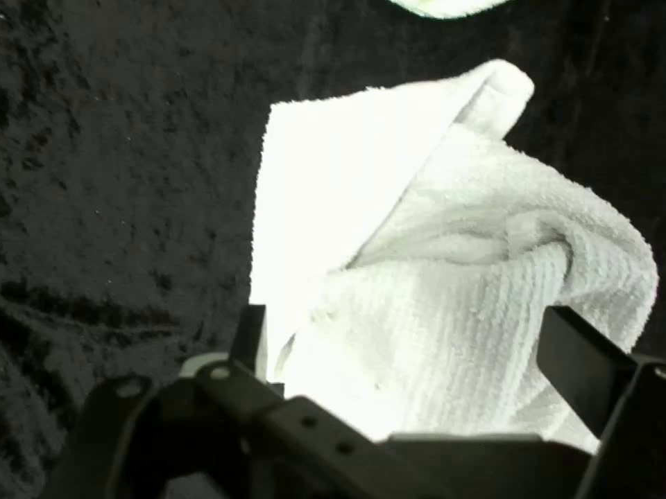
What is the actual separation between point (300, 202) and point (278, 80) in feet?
0.225

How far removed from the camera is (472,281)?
0.215m

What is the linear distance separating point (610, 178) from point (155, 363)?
0.273 meters

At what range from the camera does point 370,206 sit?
0.802 ft

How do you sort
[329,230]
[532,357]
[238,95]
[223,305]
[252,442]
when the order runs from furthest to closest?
[223,305], [238,95], [329,230], [532,357], [252,442]

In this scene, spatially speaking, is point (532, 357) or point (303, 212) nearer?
point (532, 357)

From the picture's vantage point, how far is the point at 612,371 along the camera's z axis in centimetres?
12.8

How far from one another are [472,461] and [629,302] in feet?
0.520

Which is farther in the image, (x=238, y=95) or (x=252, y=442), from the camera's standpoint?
(x=238, y=95)

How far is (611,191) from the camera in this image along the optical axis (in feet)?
0.841

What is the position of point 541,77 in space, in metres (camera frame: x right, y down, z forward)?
(0.100, -0.083, 0.251)

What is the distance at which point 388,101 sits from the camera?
0.794 ft

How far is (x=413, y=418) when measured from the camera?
24.4 centimetres

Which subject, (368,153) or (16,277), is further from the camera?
(16,277)

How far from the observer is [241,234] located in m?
0.289

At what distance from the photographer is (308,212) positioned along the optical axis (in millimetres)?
258

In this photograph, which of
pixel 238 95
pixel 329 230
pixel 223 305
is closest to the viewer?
pixel 329 230

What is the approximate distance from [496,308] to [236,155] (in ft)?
0.521

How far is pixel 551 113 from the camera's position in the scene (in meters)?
0.253

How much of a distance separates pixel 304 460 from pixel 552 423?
20.4 centimetres

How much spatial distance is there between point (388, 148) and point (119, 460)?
0.187 m

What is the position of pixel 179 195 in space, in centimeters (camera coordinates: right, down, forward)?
(-8.9, -3.1, 29.0)

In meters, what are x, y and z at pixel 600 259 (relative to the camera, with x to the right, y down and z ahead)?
(0.107, 0.004, 0.210)
